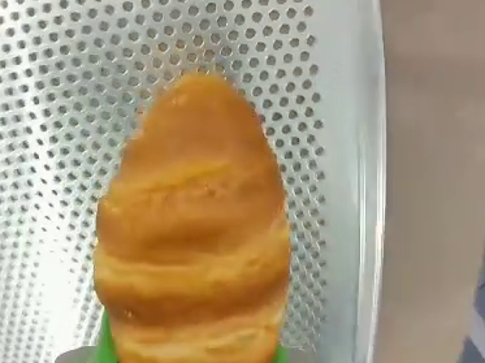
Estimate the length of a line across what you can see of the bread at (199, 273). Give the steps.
Physical size ≈ 4.6 cm
Edges: (94, 269), (289, 278)
Size in the image = √((289 − 94)² + (278 − 269)²) = 195 px
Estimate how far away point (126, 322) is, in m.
0.103
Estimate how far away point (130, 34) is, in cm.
20.9
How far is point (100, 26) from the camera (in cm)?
20.6
